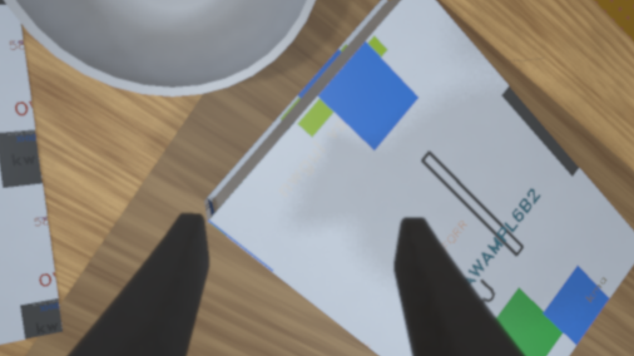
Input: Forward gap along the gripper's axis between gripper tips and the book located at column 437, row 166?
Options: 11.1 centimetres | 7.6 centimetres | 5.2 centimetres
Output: 7.6 centimetres
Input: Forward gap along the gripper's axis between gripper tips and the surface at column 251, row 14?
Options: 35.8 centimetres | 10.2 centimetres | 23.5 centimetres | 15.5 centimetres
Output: 10.2 centimetres
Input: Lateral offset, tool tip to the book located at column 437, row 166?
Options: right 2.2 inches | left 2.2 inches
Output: right 2.2 inches
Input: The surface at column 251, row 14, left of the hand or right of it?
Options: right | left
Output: left
